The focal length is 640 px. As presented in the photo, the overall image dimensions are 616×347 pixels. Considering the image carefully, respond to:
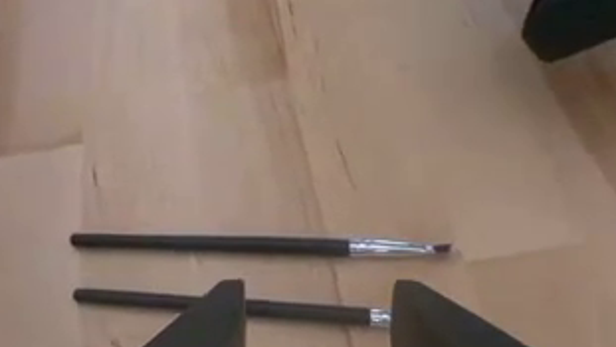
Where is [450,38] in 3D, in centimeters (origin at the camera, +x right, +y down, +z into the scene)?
(6.5, -6.2, 30.6)

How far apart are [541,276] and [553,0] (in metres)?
0.100

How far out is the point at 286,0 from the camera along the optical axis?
1.064ft

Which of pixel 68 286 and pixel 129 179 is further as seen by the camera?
pixel 129 179

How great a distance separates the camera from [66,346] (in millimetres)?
216

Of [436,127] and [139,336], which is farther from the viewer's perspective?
[436,127]

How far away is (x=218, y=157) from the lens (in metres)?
0.265

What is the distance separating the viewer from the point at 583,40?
24.2 cm

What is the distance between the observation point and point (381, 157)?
0.265 metres

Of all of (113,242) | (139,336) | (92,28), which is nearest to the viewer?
(139,336)

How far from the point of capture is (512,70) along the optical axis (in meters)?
0.295

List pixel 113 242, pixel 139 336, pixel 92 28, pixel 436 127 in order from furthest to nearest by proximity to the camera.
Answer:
1. pixel 92 28
2. pixel 436 127
3. pixel 113 242
4. pixel 139 336

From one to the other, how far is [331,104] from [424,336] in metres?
0.201

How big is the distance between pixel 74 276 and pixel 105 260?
0.50 inches

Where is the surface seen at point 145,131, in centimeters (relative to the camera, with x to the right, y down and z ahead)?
(-7.0, -1.8, 27.4)

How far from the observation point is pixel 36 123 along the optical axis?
277mm

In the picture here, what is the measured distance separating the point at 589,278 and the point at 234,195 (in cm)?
13.3

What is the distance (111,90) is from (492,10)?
0.603 ft

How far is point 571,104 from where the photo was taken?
11.11 inches

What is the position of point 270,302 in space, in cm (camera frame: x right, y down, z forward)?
(-1.4, 4.5, 22.5)

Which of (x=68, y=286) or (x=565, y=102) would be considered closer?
(x=68, y=286)

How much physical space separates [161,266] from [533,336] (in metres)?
0.133

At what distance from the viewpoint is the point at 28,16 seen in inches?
12.60
